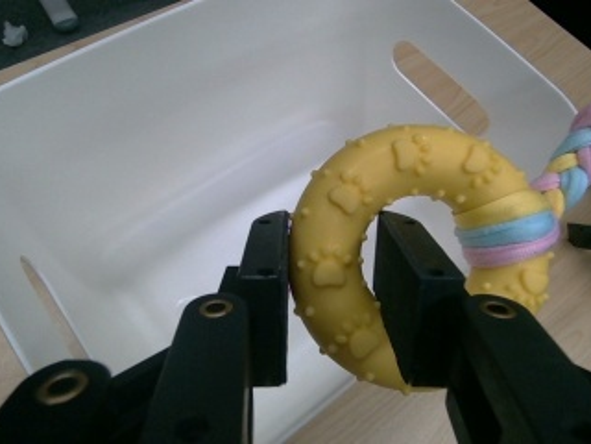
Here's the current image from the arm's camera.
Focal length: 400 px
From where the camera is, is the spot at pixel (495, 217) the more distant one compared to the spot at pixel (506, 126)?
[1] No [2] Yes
1
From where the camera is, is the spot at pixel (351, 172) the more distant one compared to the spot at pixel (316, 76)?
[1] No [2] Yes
1
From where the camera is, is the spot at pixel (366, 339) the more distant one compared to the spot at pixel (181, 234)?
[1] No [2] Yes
1
